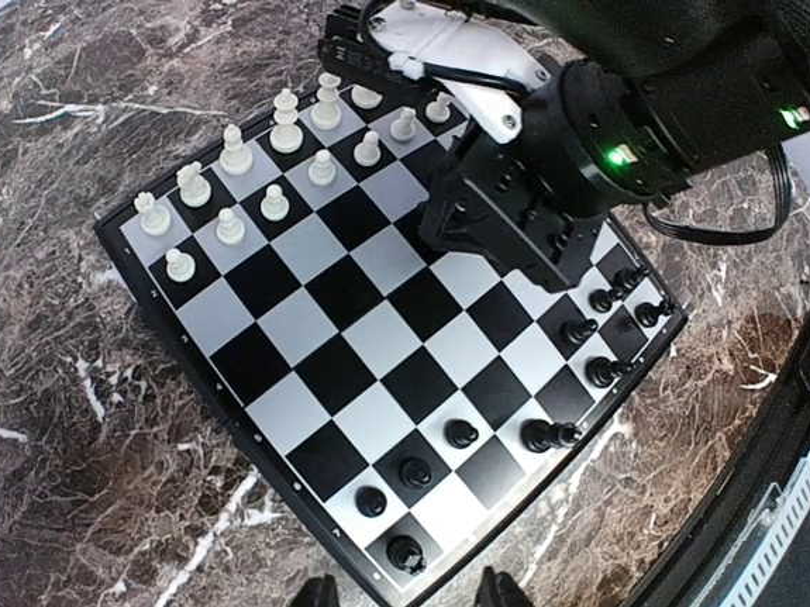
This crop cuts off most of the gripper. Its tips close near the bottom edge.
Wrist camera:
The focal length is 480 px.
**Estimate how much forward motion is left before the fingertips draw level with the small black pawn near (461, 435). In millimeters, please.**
147 mm

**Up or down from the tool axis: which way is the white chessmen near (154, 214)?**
Up

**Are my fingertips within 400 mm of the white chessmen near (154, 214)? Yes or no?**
Yes

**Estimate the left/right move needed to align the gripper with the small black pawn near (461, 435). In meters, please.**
0.030 m right

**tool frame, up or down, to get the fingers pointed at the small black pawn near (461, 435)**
Down

